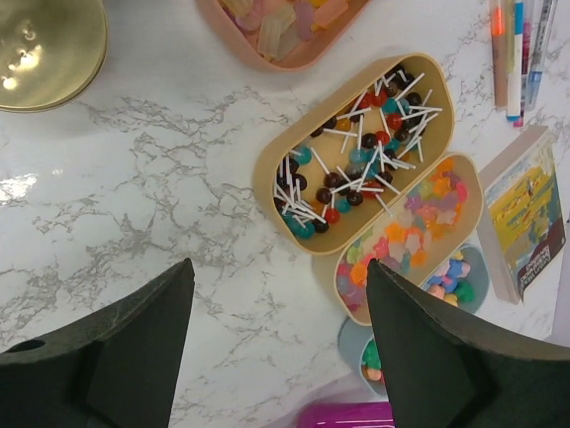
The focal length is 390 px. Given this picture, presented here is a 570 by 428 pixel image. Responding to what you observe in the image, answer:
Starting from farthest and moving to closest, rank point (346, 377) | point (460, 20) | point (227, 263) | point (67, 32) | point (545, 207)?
point (545, 207) > point (346, 377) > point (460, 20) > point (227, 263) > point (67, 32)

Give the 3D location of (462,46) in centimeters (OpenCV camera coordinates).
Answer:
(18.0, -16.9, 39.0)

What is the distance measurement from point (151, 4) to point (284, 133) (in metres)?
0.129

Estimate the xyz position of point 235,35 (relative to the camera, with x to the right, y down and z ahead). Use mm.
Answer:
(-32, -115, 250)

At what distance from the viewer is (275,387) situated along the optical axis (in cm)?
39.3

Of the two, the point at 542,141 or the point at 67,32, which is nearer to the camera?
the point at 67,32

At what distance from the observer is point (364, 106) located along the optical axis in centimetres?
33.2

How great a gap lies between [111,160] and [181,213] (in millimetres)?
64

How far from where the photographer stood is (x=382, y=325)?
12.5 centimetres

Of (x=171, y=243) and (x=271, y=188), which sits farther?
(x=171, y=243)

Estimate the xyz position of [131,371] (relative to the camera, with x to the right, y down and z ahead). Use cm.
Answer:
(-3.5, 3.6, 8.7)

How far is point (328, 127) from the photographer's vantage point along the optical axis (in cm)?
32.5

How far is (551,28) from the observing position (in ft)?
1.463

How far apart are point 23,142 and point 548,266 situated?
2.043 feet

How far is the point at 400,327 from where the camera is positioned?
106 mm

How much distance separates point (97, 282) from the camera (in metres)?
0.285

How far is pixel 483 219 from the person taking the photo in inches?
17.90

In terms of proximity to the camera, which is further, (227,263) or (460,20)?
(460,20)

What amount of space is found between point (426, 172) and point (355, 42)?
0.427 feet

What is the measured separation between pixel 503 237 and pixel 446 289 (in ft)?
0.315

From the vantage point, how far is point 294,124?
0.322 meters

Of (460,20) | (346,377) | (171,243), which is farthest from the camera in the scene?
(346,377)

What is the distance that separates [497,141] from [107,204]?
1.388ft
